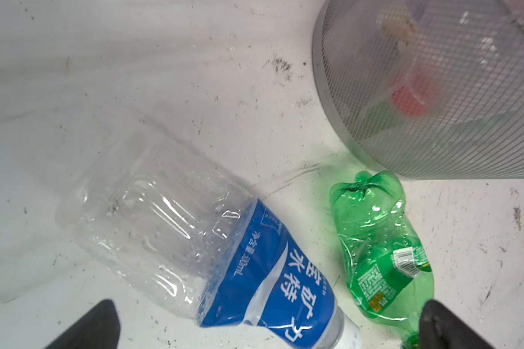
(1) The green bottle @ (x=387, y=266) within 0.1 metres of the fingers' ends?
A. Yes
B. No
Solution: B.
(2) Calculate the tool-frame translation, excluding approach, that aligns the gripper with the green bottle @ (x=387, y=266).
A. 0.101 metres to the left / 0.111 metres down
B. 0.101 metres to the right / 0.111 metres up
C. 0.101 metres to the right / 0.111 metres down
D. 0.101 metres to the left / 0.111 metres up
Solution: C.
